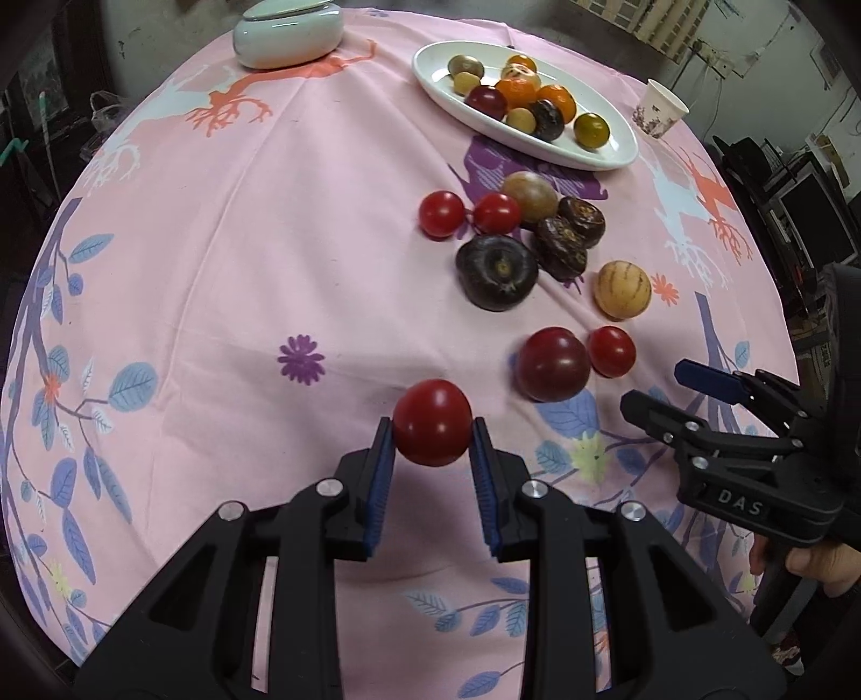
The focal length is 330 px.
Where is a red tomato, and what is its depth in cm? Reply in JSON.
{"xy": [433, 423], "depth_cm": 10.9}
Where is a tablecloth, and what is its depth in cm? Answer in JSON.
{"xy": [269, 243], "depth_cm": 17.9}
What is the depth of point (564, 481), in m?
0.165
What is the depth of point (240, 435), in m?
0.142
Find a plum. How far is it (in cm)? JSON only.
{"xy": [553, 365], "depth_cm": 15.5}
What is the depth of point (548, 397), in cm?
16.1
